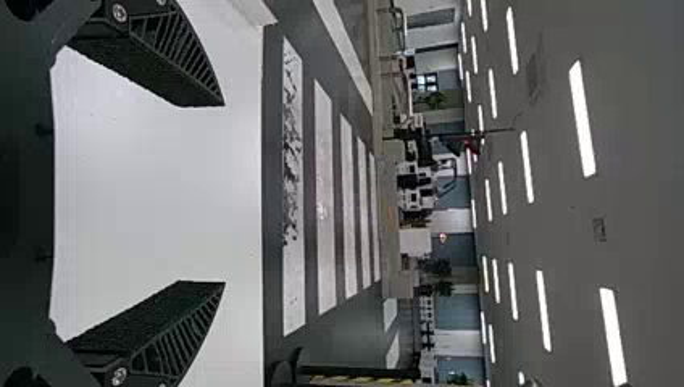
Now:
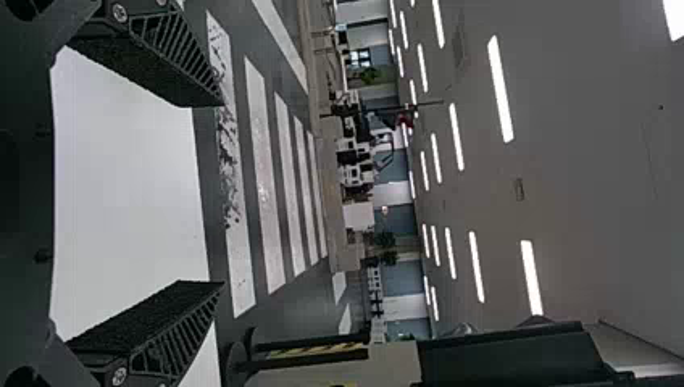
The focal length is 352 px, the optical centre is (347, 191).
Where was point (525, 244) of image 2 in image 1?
[605, 293]
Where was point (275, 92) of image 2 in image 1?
[340, 114]
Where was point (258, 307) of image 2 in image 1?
[308, 327]
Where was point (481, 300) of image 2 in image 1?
[547, 349]
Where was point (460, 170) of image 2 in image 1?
[529, 202]
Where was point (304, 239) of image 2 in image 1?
[358, 261]
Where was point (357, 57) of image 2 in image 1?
[424, 81]
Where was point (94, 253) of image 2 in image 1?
[148, 280]
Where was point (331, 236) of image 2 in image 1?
[386, 260]
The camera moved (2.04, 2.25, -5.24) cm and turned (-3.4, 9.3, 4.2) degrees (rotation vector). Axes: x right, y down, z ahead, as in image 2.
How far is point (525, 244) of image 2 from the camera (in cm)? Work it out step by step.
Match in image 1: (605, 293)
Lens distortion: small
Corrected for the turn = (605, 293) rotated by (3.4, -9.3, -4.2) degrees = (528, 247)
Parallax in x = 528 - 525 = 3 px, too small to triangulate
Estimated depth ~ 396.2 cm
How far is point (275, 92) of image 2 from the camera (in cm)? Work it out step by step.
Match in image 1: (340, 114)
Lens distortion: small
Corrected for the turn = (340, 114) rotated by (3.4, -9.3, -4.2) degrees = (275, 93)
Parallax in y = 93 - 92 = 1 px, too small to triangulate
Estimated depth ~ 424.8 cm
